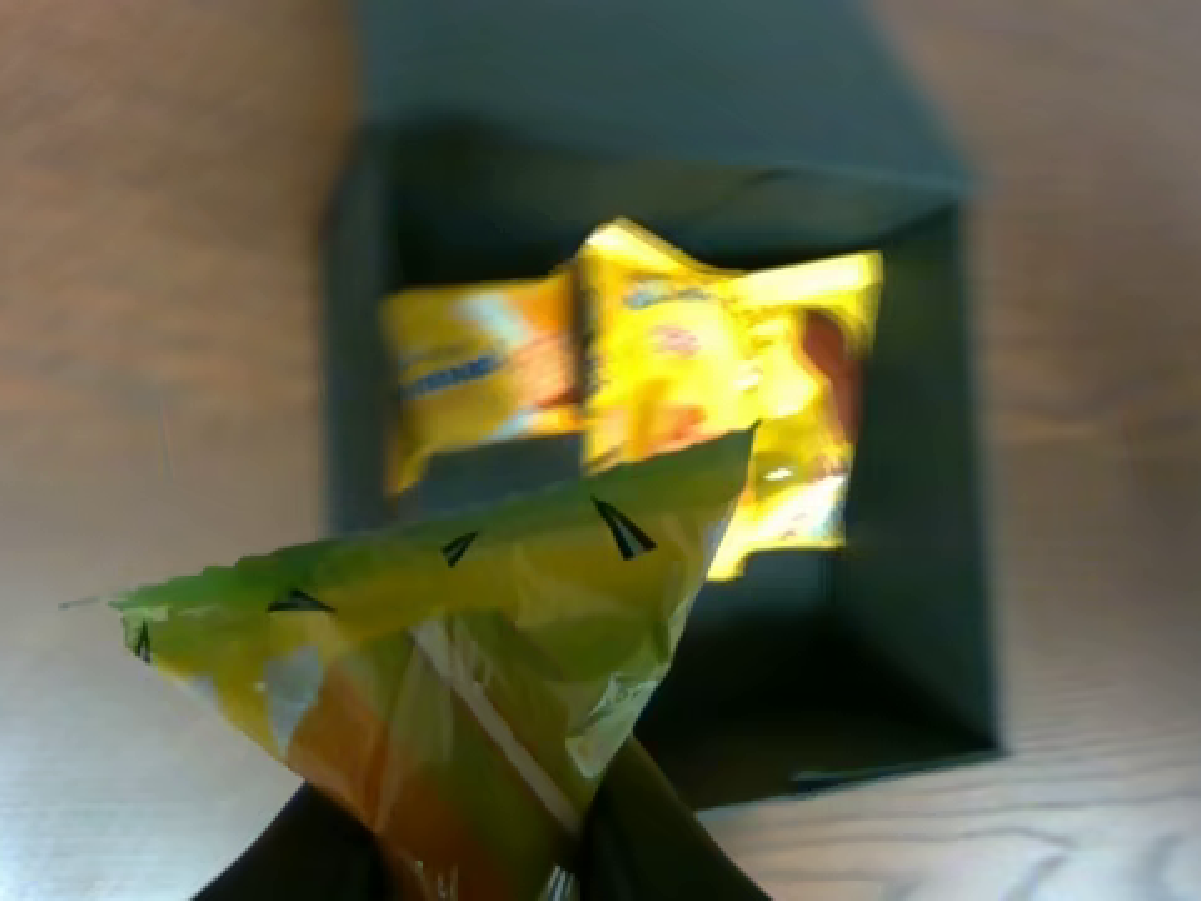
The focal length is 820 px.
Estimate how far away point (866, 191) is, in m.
0.26
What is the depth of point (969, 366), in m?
0.26
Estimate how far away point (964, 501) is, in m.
0.26
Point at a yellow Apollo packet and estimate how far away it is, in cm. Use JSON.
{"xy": [481, 336], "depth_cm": 25.9}
